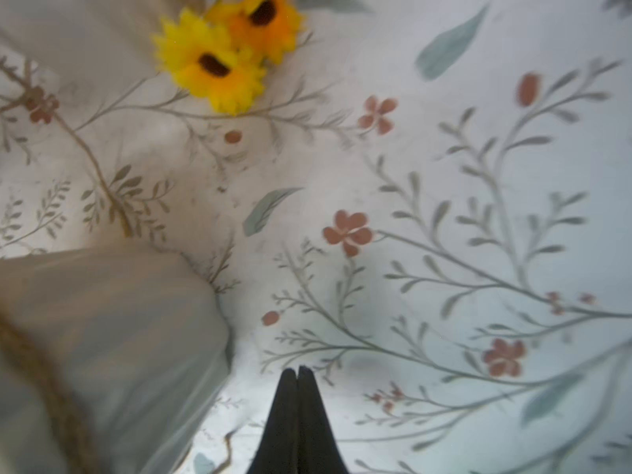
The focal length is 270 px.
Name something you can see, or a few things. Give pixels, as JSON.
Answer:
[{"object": "white pot", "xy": [98, 336]}]

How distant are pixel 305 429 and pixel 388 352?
0.215 ft

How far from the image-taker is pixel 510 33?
0.351ft

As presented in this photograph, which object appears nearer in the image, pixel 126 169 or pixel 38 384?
pixel 38 384

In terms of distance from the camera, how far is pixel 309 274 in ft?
0.40

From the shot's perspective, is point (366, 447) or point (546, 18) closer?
point (546, 18)

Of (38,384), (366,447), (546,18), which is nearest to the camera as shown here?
(38,384)

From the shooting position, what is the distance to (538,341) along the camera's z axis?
11.6cm

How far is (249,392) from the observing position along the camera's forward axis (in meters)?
0.13

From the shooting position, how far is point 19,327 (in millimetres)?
59

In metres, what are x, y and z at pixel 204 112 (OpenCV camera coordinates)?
(-0.051, -0.053, 0.118)

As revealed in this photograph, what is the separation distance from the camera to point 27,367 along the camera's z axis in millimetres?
56

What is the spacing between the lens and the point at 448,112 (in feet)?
0.36

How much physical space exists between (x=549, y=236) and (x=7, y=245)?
0.857 feet

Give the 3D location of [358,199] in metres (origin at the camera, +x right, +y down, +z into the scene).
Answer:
(0.018, -0.015, 0.117)

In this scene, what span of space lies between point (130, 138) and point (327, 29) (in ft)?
0.33

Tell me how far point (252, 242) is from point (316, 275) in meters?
0.03

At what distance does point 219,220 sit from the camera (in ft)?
0.40
